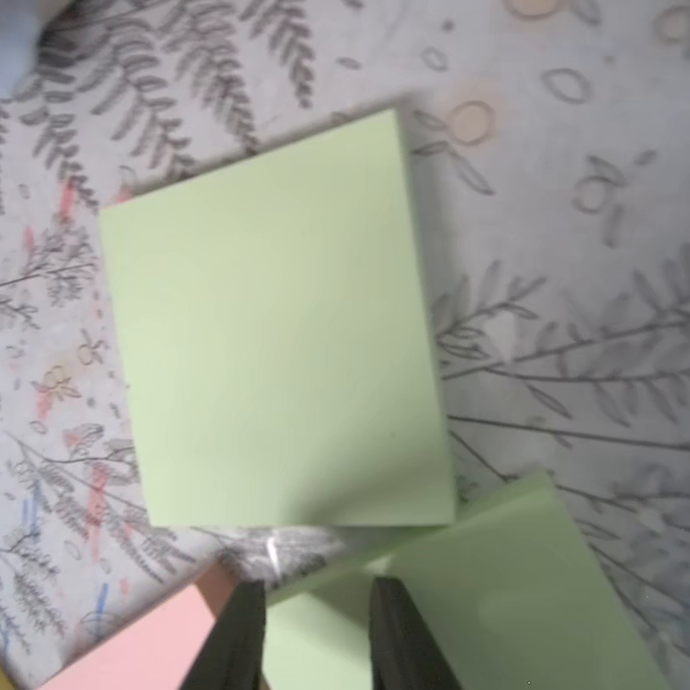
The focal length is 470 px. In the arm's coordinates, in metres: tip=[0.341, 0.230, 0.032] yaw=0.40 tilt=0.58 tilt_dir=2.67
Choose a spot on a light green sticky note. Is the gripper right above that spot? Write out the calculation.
Light green sticky note: at (260, 262)
Going straight down, the gripper lands at: (323, 600)
Offset right in the picture ~ -0.017 m
Offset up in the picture ~ 0.066 m
Picture right, in the arm's axes = (cos(yaw), sin(yaw)) = (cos(0.40), sin(0.40)) = (0.921, 0.389)
Picture up, in the arm's axes = (-sin(yaw), cos(yaw)) = (-0.389, 0.921)
Move = offset right * picture right + offset up * picture up = -0.017 * (0.921, 0.389) + 0.066 * (-0.389, 0.921) = (-0.041, 0.054) m
Goal = tip + move = (0.341, 0.230) + (-0.041, 0.054) = (0.300, 0.284) m
Length of the move = sqrt((-0.041)**2 + 0.054**2) = 0.068 m
Lined up (within 0.02 m)? 0.068 >= 0.02, so no
